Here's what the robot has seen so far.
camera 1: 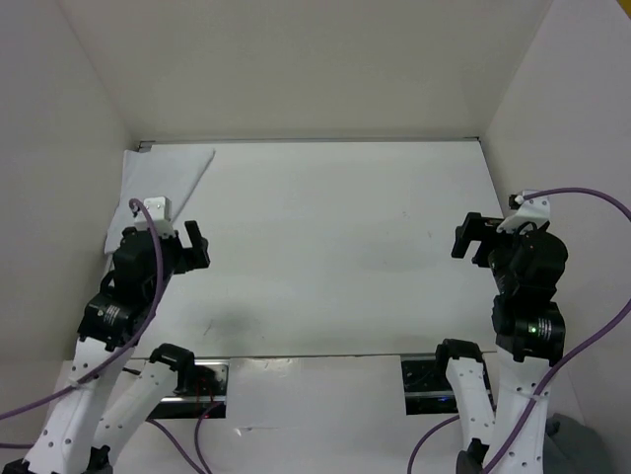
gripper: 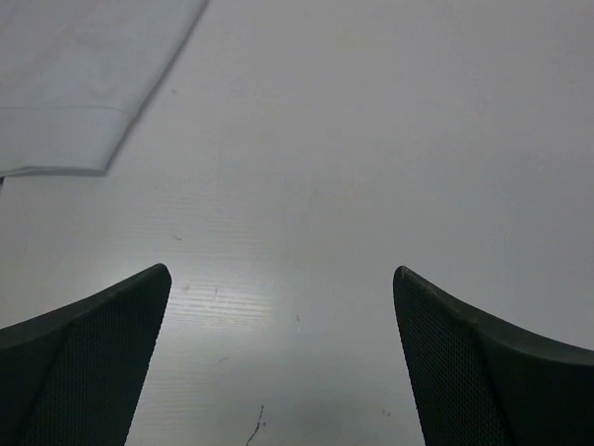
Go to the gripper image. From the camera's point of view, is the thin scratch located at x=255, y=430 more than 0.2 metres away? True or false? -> true
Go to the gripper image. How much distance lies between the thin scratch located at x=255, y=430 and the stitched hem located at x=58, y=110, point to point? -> Looks like 0.378 metres.
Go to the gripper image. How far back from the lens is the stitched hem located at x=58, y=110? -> Around 0.403 metres.
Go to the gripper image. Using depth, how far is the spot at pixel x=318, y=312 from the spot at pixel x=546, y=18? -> Approximately 0.500 metres.
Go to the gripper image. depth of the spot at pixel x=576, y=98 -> 0.488 metres or so.
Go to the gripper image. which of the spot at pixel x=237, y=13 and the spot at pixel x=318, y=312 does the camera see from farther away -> The spot at pixel x=237, y=13 is more distant.
